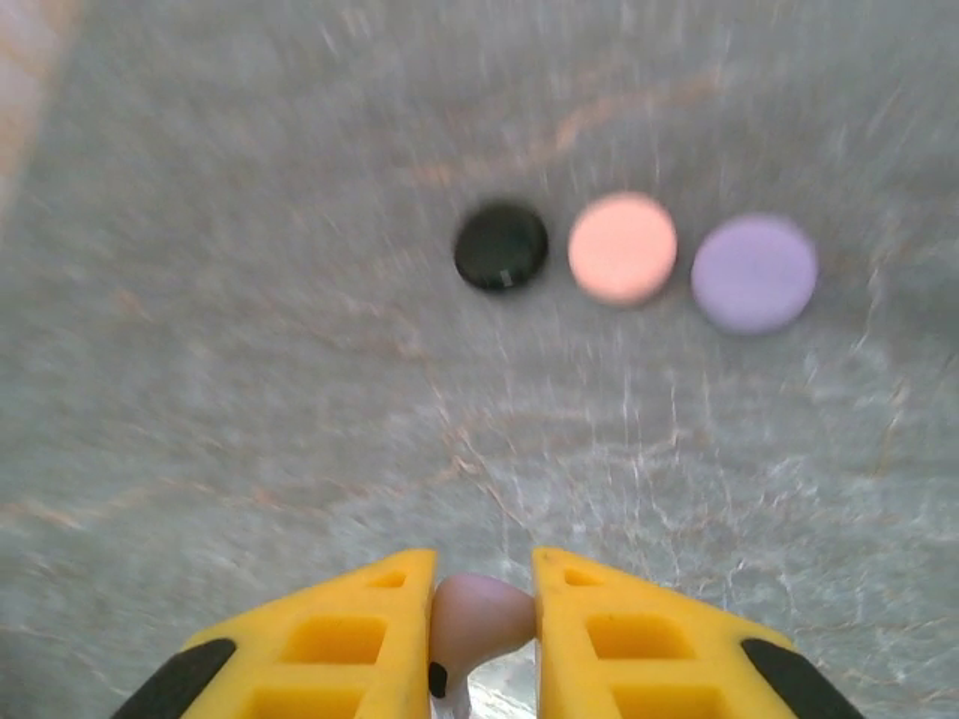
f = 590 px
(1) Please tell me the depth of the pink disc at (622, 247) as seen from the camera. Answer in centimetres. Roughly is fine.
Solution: 27cm
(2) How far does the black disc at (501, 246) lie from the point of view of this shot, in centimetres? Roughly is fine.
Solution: 29cm
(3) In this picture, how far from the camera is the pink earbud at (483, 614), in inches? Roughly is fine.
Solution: 3in
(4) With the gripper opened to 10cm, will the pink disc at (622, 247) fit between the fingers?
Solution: yes
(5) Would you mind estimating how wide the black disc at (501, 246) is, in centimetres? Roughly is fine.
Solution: 5cm
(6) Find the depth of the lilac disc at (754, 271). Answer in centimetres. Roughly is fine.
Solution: 25cm
